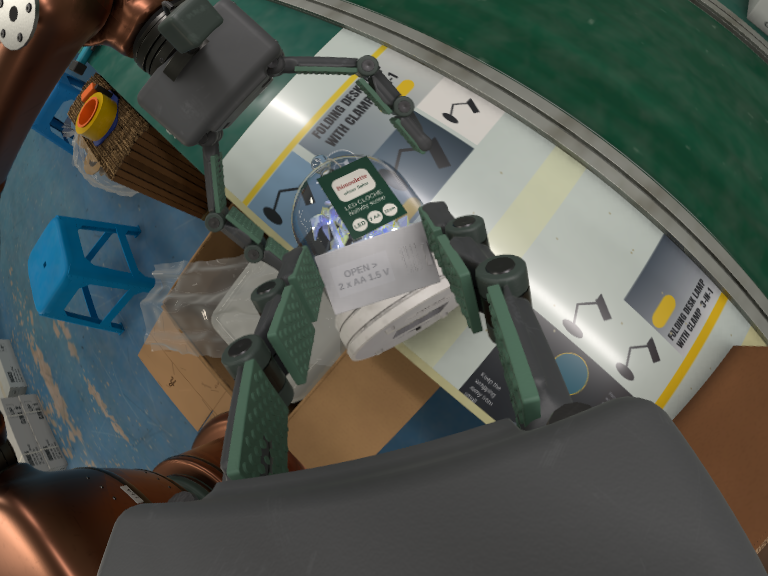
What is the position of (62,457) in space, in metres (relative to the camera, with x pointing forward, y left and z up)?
(1.469, 1.807, -0.953)

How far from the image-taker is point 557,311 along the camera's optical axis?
1.336ft

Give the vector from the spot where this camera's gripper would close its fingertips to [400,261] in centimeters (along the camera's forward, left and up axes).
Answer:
(2.1, -1.4, 0.3)

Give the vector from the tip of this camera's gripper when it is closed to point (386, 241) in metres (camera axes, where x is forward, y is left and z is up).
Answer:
(0.019, -0.007, 0.013)

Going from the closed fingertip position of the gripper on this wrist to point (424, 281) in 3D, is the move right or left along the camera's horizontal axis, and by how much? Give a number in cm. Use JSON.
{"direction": "right", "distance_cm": 2.6}

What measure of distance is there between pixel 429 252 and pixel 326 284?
0.179 feet

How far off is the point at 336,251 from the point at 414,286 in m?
0.043

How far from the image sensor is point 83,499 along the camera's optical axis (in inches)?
14.93

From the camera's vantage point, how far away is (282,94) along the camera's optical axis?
20.28 inches

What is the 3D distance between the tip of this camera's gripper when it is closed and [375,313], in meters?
0.135

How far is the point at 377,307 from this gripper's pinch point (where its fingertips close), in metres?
0.133

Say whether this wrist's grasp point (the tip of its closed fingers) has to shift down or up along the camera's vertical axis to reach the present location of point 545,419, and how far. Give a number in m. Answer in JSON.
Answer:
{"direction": "down", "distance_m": 0.037}

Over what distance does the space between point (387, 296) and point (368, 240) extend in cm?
3.0

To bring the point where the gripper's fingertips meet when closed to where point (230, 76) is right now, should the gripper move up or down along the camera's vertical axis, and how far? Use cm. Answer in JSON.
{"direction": "up", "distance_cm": 12.7}

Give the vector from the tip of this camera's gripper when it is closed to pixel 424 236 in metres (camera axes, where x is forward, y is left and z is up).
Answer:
(0.018, -0.026, 0.015)

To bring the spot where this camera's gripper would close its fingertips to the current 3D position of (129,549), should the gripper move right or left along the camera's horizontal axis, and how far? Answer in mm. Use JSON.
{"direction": "left", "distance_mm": 34}

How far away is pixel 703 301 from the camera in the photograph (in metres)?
0.366

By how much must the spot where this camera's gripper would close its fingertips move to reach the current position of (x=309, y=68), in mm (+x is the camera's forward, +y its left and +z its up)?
(61, 45, 141)

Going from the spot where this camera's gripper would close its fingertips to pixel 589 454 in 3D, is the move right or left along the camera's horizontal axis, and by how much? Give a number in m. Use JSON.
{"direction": "right", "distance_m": 0.030}

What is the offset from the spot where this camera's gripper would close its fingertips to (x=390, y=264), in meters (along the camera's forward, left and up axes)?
(0.022, -0.009, 0.002)
